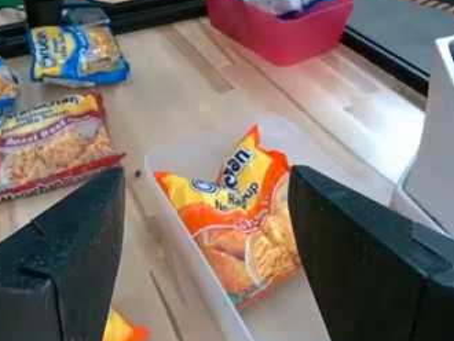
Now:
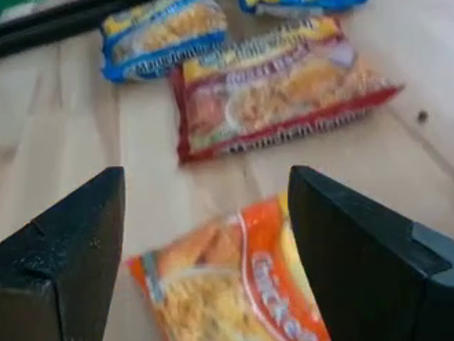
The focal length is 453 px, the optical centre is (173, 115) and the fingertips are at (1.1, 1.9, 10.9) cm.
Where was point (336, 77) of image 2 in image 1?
[80, 147]
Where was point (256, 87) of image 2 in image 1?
[25, 151]
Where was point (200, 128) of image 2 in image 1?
out of view
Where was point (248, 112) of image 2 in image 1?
[16, 170]
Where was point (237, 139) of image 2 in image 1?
[6, 191]
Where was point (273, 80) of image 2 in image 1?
[38, 146]
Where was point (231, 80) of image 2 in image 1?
[9, 144]
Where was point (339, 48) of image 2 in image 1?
[89, 123]
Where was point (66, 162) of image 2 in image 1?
out of view
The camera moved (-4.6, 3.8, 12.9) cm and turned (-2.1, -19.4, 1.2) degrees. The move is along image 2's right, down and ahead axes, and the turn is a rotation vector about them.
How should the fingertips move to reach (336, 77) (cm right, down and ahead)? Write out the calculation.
Same point in image 1: (80, 147)
Lens distortion: small
Without the rotation = (80, 147) rotated by (2.1, 19.4, -1.2) degrees = (236, 130)
Parallax in x = 236 - 336 = -100 px
Pixels from centre = 236 - 173 = 63 px
Depth = (focal length * move right - pixels from centre * move ahead) / parallax = (453 * (-4.6) - 63 * 12.9) / (-100) = (-2083.8 - 812.7) / (-100) = -2896.5 / (-100) = 29.0 cm
Right of the camera = (x - centre x) * depth / focal length = (336 - 173) * 29.0 / 453 = 10.4 cm
Down from the camera = (y - centre y) * depth / focal length = (77 - 115) * 29.0 / 453 = -2.4 cm
Offset = (right, down, depth) - fingertips = (10.4, -2.4, 29.0) - (1.1, 1.9, 10.9) = (9.3, -4.3, 18.1) cm
Between the fingers? no
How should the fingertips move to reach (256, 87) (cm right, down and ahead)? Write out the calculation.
Same point in image 1: (25, 151)
Lens distortion: small
Without the rotation = (25, 151) rotated by (2.1, 19.4, -1.2) degrees = (184, 134)
Parallax in x = 184 - 256 = -72 px
Pixels from centre = 184 - 173 = 11 px
Depth = (focal length * move right - pixels from centre * move ahead) / parallax = (453 * (-4.6) - 11 * 12.9) / (-72) = (-2083.8 - 141.9) / (-72) = -2225.7 / (-72) = 30.9 cm
Right of the camera = (x - centre x) * depth / focal length = (256 - 173) * 30.9 / 453 = 5.7 cm
Down from the camera = (y - centre y) * depth / focal length = (87 - 115) * 30.9 / 453 = -1.9 cm
Offset = (right, down, depth) - fingertips = (5.7, -1.9, 30.9) - (1.1, 1.9, 10.9) = (4.6, -3.8, 20.0) cm
Between the fingers? no
